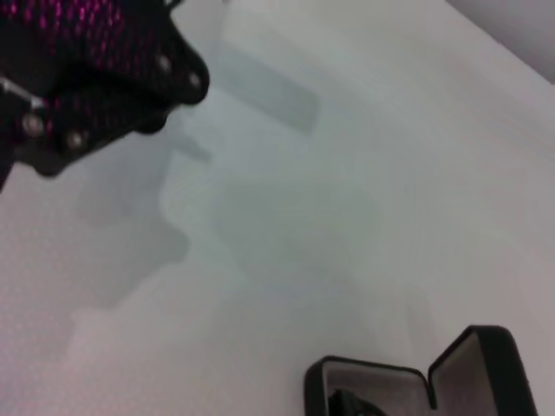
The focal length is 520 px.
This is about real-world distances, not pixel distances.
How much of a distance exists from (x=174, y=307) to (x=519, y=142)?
0.46 metres

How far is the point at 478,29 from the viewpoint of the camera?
2.118 feet

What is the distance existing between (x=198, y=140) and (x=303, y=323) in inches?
4.98

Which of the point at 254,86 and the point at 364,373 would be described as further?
the point at 254,86

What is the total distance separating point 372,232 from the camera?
368 millimetres

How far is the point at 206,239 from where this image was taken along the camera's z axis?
0.29 meters

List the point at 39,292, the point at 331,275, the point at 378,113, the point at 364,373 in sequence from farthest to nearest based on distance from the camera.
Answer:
the point at 378,113 > the point at 331,275 > the point at 364,373 > the point at 39,292

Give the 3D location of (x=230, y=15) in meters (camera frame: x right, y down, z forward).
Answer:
(-0.041, -0.149, 0.405)

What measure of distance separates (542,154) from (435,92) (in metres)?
0.16

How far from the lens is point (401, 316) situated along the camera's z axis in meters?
0.34

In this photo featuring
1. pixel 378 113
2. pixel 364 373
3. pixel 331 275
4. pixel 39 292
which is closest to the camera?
pixel 39 292

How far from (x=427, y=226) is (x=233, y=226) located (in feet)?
0.57

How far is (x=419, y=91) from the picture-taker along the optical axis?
513 mm

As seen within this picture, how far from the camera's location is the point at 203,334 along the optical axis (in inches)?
10.09

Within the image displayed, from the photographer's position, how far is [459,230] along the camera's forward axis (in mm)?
427

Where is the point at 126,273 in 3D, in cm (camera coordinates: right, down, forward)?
(-7.4, 3.0, 25.0)

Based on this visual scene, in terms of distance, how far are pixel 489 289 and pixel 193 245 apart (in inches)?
9.69

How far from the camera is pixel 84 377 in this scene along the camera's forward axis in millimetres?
217

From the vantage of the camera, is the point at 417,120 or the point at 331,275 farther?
the point at 417,120

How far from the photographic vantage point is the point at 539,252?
1.571ft

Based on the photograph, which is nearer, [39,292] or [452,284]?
[39,292]

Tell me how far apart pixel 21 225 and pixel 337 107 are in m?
0.26

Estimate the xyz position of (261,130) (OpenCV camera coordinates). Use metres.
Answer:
(-0.015, -0.054, 0.358)
